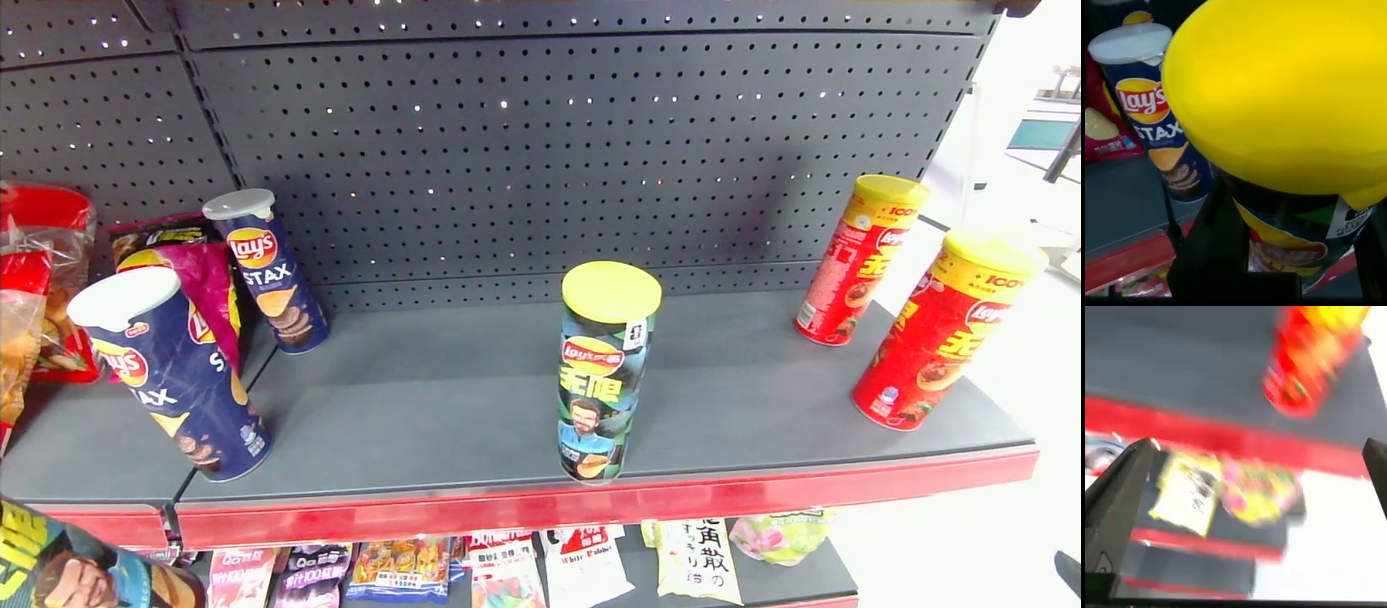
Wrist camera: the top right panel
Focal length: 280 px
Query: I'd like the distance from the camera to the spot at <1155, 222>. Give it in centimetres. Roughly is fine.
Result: 35cm.
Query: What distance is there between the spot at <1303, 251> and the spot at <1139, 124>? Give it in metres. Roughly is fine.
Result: 0.23m.
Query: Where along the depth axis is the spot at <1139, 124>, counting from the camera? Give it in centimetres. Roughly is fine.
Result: 27cm.
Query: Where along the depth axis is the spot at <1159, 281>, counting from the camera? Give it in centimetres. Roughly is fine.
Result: 67cm.
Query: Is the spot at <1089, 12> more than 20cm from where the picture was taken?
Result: Yes.
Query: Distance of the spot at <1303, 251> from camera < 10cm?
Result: Yes.
